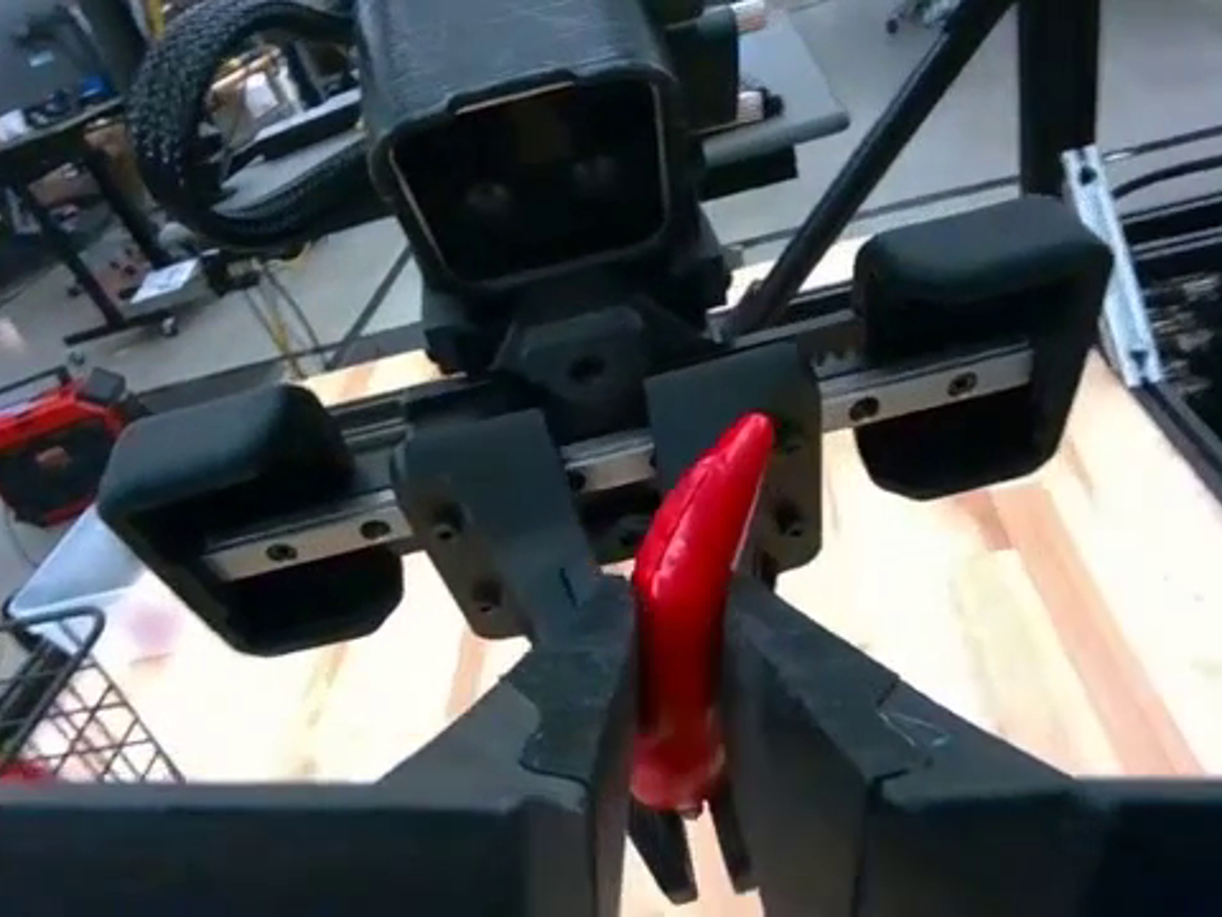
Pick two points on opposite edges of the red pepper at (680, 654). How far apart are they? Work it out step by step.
True size ≈ 4.6 cm
Opposite edges: (656, 809), (712, 449)
Size in the image = sqrt((712 - 656)^2 + (809 - 449)^2) = 364 px
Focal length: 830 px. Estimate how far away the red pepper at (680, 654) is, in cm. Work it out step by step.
Distance = focal length * true size / size in the image = 830 * 4.6 / 364 = 10.5 cm
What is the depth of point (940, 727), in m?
0.07
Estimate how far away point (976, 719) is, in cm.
35.4
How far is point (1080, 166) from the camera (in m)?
0.51
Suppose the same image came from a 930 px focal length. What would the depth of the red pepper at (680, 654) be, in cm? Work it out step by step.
Distance = focal length * true size / size in the image = 930 * 4.6 / 364 = 11.8 cm
